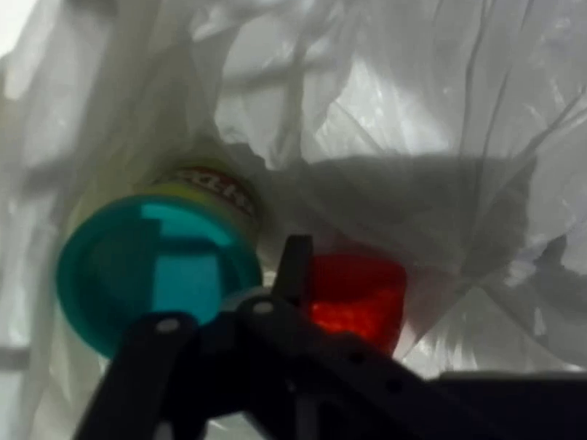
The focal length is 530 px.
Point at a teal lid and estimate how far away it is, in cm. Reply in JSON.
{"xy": [156, 257], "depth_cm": 13.4}
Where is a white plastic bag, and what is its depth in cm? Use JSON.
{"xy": [486, 88], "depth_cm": 16.8}
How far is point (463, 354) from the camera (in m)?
0.197
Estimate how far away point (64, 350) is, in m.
0.159
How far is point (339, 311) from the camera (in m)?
0.153
